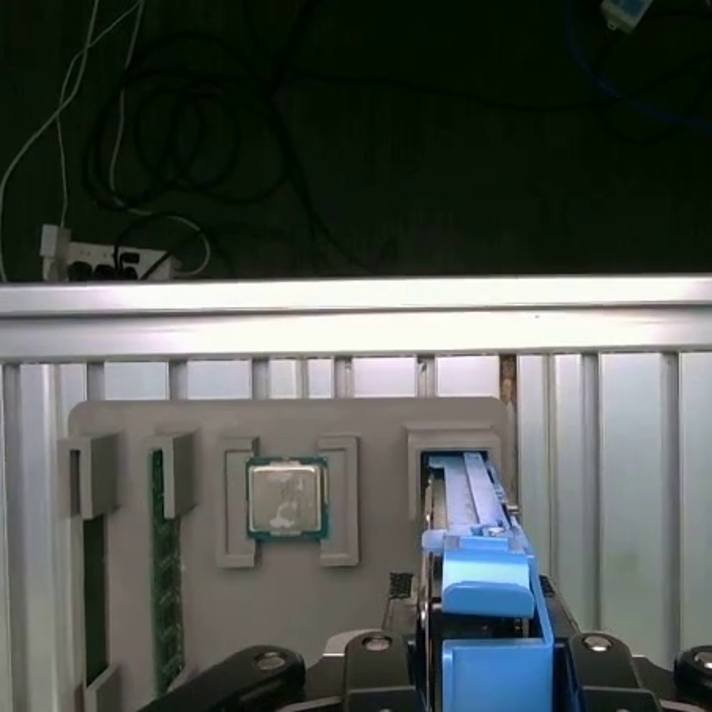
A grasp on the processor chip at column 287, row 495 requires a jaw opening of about 0.035 meters.
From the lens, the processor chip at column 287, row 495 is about 0.280 meters away.
